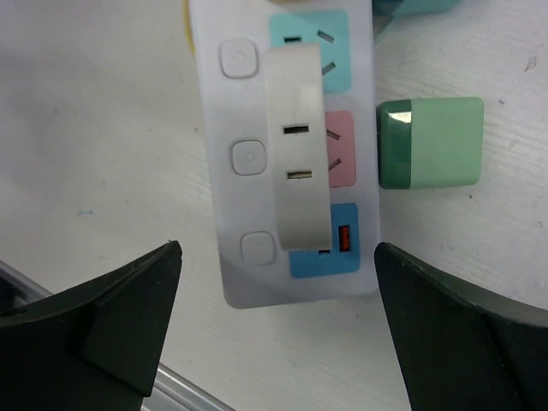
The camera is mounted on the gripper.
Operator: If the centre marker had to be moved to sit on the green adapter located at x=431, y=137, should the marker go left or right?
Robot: Right
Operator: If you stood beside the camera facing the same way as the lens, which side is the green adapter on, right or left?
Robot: Right
